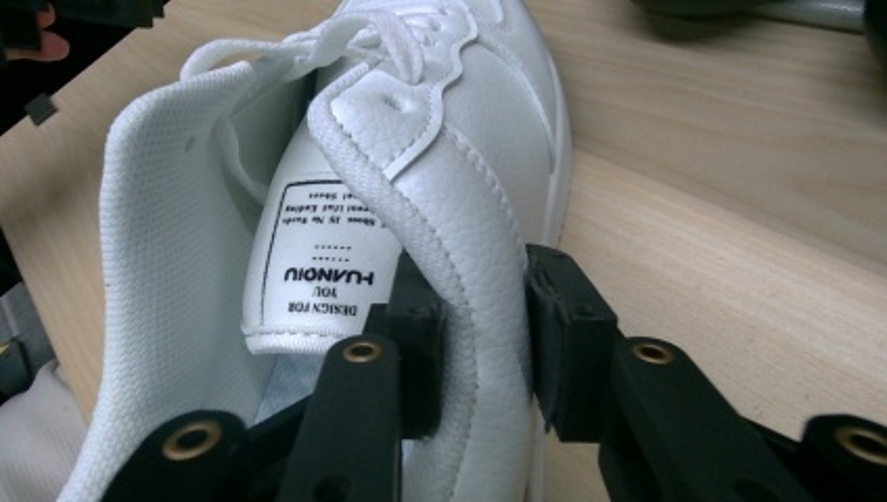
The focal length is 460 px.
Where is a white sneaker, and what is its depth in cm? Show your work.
Position in the image: (419, 166)
Edges: (103, 250), (524, 250)
Apparent size = 524 - 103 = 421 px
Actual size: about 8.3 cm
Depth = focal length * actual size / apparent size = 460 * 8.3 / 421 = 9.1 cm
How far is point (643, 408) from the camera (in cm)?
5.8
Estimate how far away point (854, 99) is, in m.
0.165
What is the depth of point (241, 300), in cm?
11.9
